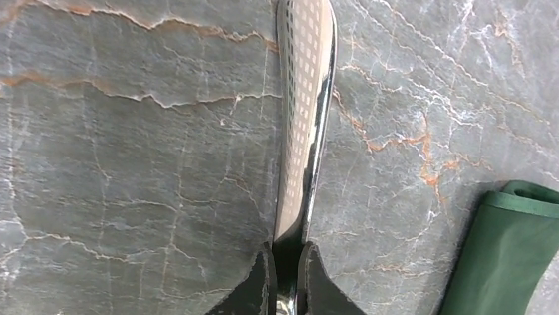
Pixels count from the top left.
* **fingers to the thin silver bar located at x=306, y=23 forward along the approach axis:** 1.9 inches
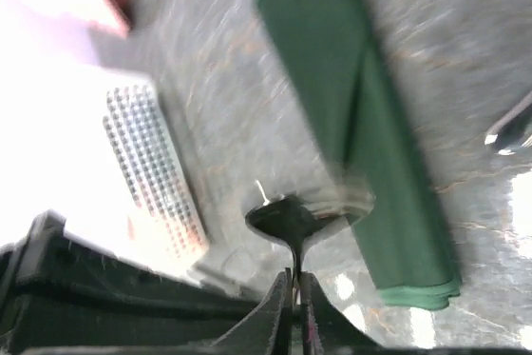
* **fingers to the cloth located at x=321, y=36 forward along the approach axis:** 6.9 inches
